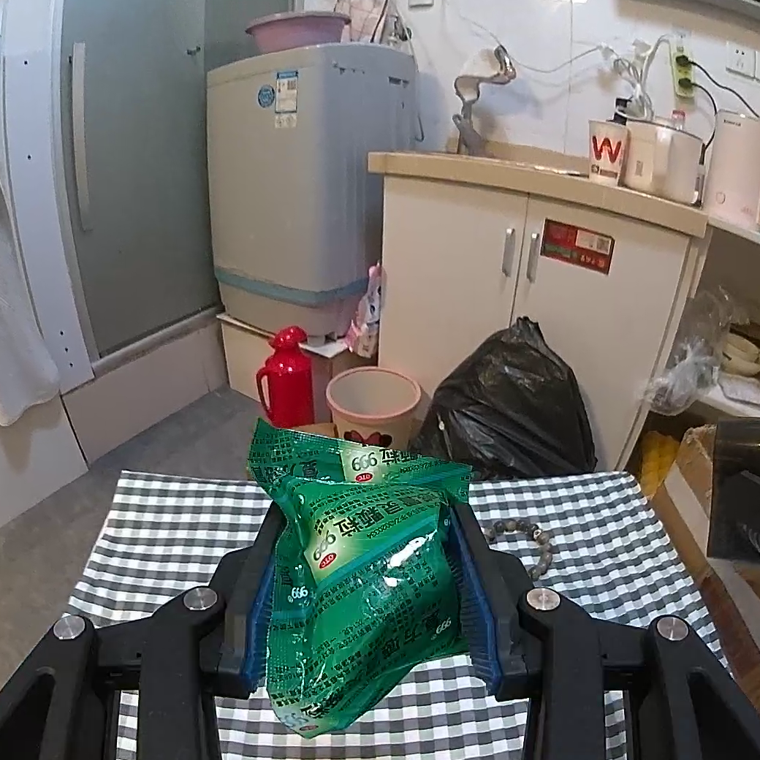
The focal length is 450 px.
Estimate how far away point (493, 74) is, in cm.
90.8
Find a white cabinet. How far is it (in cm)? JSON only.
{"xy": [533, 266], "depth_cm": 85.7}
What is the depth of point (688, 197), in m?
0.656
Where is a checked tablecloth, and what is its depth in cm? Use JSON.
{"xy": [168, 544], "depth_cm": 37.6}
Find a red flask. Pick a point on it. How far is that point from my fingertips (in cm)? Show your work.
Where the fingertips would meet: pixel (368, 519), depth ≈ 13.1 cm
Red flask: pixel (281, 379), depth ≈ 110.7 cm
Forward = object depth - fingertip depth = 110.7 - 13.1 = 97.6 cm
Right of the fingertips ≈ -21.7 cm
Down from the fingertips ≈ -9.0 cm
Distance = sqrt(forward^2 + right^2 + down^2) = sqrt(97.6^2 + (-21.7)^2 + (-9.0)^2) = 100.4 cm
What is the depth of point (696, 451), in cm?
34.8
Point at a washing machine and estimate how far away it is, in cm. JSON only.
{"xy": [307, 178], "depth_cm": 95.6}
